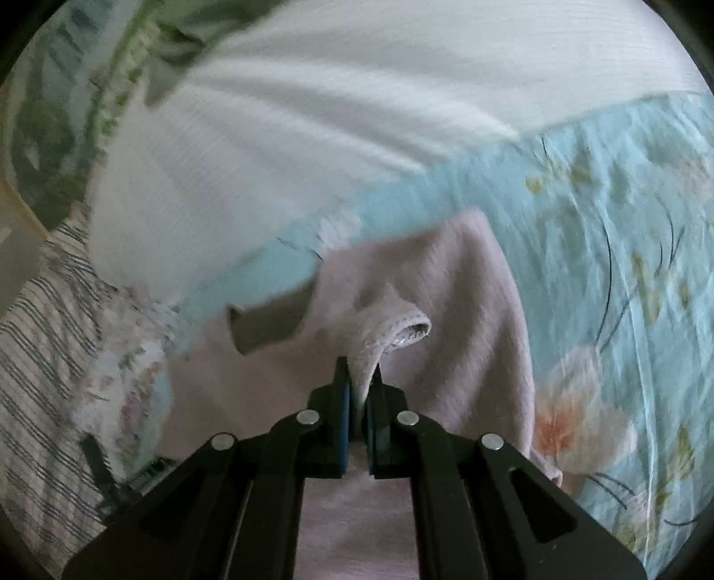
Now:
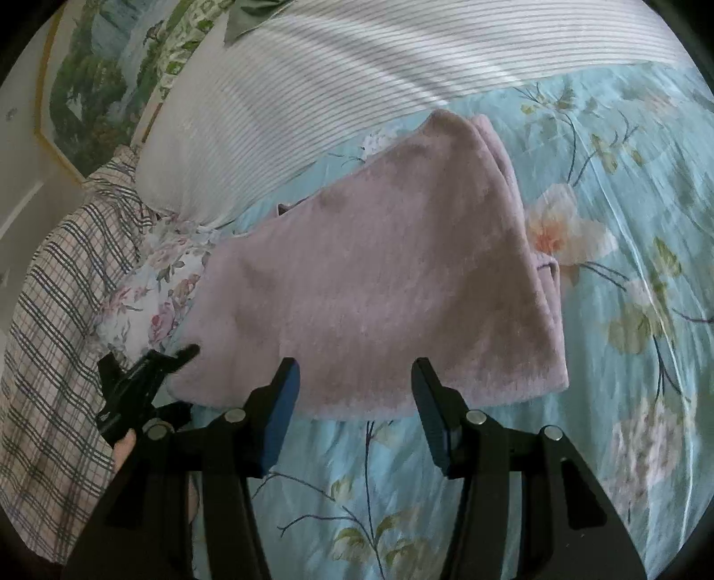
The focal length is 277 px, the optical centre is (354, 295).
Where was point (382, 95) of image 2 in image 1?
[337, 161]
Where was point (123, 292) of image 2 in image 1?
[89, 380]
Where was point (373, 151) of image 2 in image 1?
[334, 244]
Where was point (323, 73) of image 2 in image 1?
[262, 137]
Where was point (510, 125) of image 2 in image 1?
[515, 218]
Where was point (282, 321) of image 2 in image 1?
hidden
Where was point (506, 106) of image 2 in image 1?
[506, 179]
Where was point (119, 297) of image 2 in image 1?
[86, 385]
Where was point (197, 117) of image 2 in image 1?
[129, 193]
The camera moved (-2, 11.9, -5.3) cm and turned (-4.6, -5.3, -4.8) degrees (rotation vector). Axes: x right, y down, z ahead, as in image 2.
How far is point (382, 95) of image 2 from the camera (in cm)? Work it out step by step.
In image 1: (337, 161)
Lens distortion: too large to triangulate
Depth by eye ≈ 32.6 cm
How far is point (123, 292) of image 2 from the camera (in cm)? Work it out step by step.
In image 1: (89, 380)
Lens distortion: too large to triangulate
Depth by eye ≈ 51.2 cm
